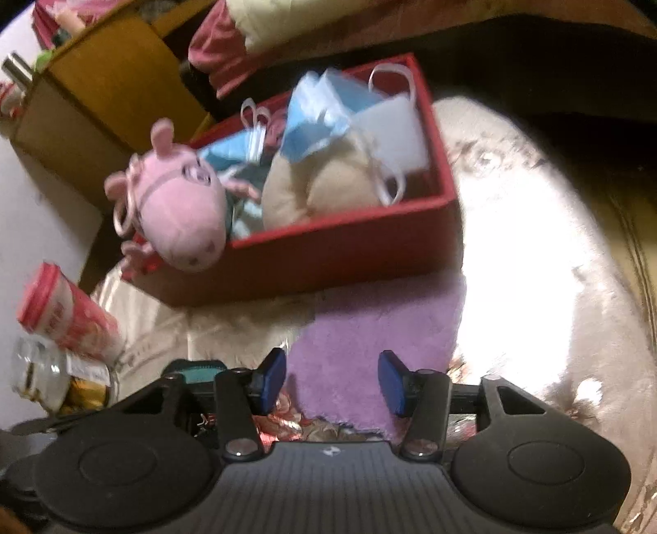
Q1. What's the length of the vector from the surface at (74, 367) to the surface at (253, 35) in cm? Use a full sentence.
A1. Taking depth into account, the surface at (74, 367) and the surface at (253, 35) are 42.8 cm apart.

Q2. How much deeper does the surface at (74, 367) sit in the image than the surface at (562, 376) in cm? Use a full sentence.
A2. Relative to the camera, the surface at (74, 367) is deeper than the surface at (562, 376) by 9.1 cm.

Q3. Which lies at a shorter distance from the camera: the surface at (147, 434) or the surface at (253, 35)? Use a full sentence.
A3. Comparing the surface at (147, 434) and the surface at (253, 35), the smaller distance from the camera belongs to the surface at (147, 434).

